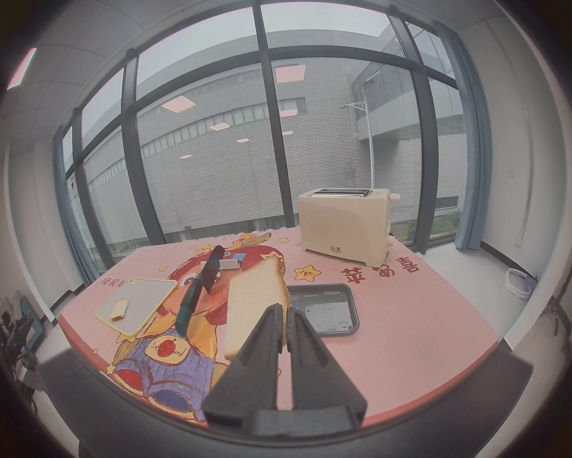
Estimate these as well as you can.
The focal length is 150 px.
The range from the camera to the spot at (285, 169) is 1133 mm.
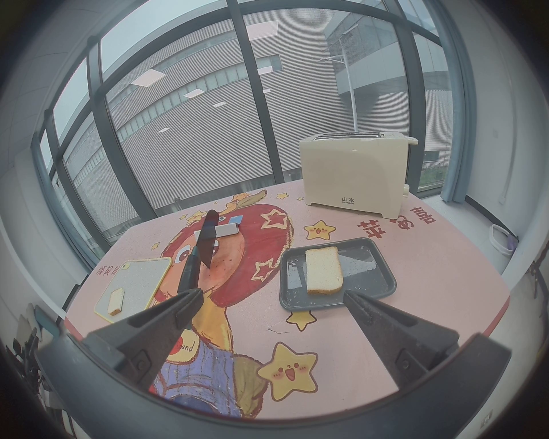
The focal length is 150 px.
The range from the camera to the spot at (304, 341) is 145 mm.
